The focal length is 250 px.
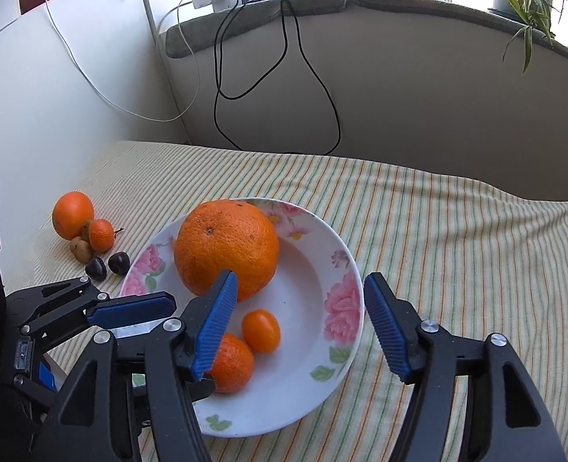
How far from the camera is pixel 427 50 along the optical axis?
258 mm

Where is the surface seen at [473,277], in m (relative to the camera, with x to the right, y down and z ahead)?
(0.146, 0.040, 0.155)

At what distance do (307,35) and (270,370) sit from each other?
0.441 m

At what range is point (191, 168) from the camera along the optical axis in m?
0.309

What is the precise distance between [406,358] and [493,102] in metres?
0.427

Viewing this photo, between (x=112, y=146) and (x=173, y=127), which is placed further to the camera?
(x=173, y=127)

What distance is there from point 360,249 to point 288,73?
35.4 cm

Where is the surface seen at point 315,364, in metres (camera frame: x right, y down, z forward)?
(0.016, 0.075, 0.127)

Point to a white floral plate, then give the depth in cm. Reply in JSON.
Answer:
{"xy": [338, 264], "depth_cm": 15.9}

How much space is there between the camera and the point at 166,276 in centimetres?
18.9

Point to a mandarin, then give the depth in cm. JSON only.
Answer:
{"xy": [233, 362], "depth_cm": 12.4}

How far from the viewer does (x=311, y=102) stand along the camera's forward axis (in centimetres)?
41.8

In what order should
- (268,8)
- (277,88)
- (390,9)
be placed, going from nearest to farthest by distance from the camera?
(390,9) < (268,8) < (277,88)

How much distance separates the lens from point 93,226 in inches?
8.92

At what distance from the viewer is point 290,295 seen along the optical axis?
0.573ft

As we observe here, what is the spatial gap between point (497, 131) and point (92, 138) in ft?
2.530

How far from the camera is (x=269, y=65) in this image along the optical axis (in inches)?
15.16

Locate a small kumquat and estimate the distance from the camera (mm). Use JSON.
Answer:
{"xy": [260, 331], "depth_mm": 140}

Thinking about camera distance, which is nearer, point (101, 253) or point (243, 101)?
point (101, 253)

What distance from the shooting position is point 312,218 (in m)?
0.182
